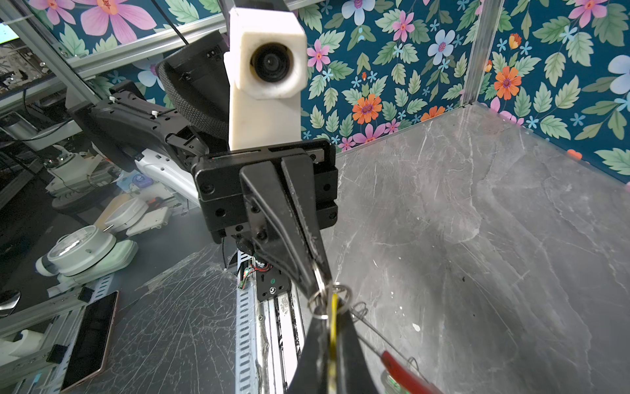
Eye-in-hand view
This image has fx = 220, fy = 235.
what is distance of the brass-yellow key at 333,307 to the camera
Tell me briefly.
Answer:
8.2 cm from the camera.
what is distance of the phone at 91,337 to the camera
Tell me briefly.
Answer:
46.3 cm from the camera.
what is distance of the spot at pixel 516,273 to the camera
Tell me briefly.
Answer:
39.5 cm from the camera.
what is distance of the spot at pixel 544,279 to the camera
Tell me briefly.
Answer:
38.0 cm from the camera.
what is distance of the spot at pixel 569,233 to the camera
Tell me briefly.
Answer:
41.9 cm from the camera.
